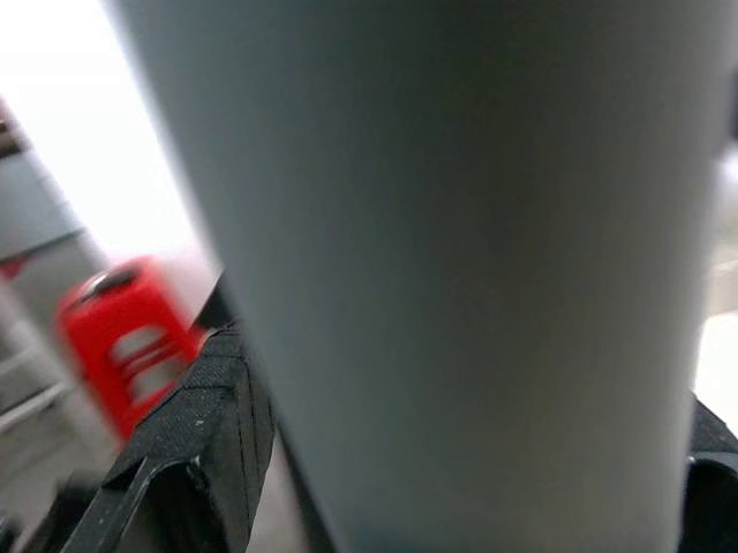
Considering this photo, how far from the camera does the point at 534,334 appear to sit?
1.82 inches

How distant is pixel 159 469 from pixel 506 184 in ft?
0.174

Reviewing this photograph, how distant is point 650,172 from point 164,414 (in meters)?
0.066

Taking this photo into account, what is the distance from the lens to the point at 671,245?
46mm

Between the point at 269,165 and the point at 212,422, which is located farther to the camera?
the point at 212,422

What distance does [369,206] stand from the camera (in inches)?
1.62

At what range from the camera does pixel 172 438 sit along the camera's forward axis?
6.2cm

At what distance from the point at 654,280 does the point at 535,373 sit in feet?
0.050

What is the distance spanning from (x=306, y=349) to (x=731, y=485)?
0.183 ft

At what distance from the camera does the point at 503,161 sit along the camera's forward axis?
3.9 cm

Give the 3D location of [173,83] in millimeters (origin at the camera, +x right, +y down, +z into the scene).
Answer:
(-19, -18, 44)

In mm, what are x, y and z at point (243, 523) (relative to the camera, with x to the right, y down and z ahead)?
(-19, 37, 69)

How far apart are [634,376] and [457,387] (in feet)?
0.067

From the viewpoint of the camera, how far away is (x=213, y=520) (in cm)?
6.2

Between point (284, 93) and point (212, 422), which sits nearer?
point (284, 93)

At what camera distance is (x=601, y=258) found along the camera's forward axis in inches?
1.71

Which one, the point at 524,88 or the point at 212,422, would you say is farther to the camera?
the point at 212,422

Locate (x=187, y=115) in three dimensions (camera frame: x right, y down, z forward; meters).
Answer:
(-0.018, -0.015, 0.045)

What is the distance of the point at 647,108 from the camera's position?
39 millimetres

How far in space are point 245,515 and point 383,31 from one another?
2.65 inches

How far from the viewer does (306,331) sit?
5.0 cm
